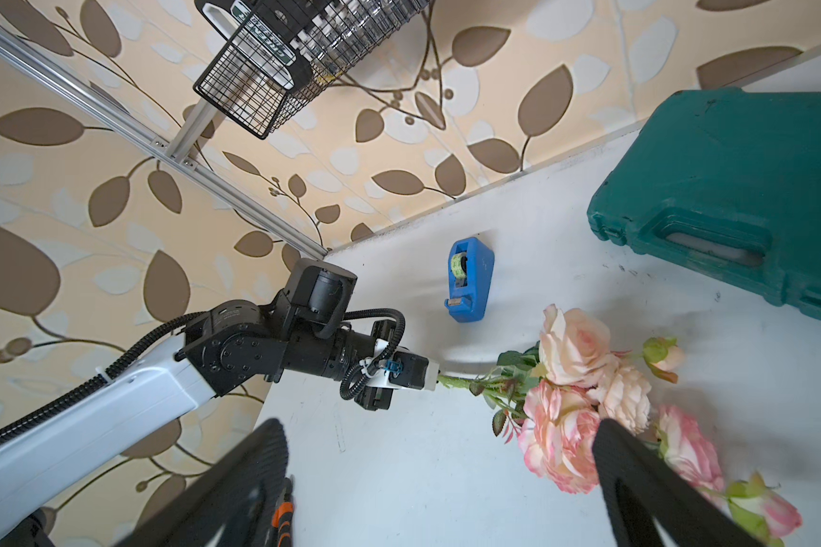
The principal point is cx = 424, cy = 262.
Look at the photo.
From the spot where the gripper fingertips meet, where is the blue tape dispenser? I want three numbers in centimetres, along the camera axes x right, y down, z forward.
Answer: (5.3, -5.0, 38.6)
